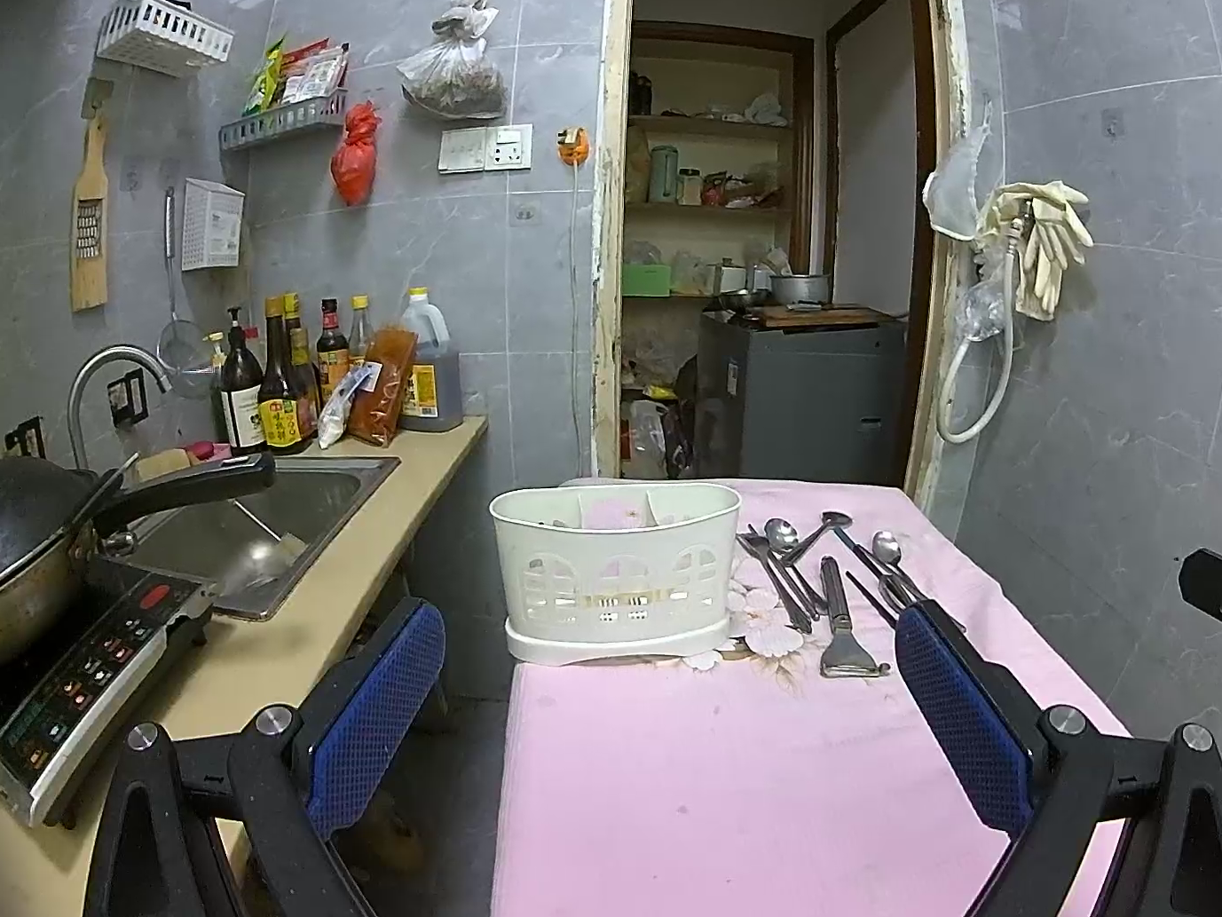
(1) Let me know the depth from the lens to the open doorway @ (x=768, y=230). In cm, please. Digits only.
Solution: 220.2
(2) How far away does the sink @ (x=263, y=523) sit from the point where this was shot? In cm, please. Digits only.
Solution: 66.4
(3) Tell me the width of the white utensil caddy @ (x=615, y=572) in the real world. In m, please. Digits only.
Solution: 0.174
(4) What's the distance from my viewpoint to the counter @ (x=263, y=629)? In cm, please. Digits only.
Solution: 36.5
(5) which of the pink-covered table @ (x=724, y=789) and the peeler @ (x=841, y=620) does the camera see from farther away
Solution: peeler
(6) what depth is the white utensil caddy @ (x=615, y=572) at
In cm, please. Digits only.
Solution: 37.5
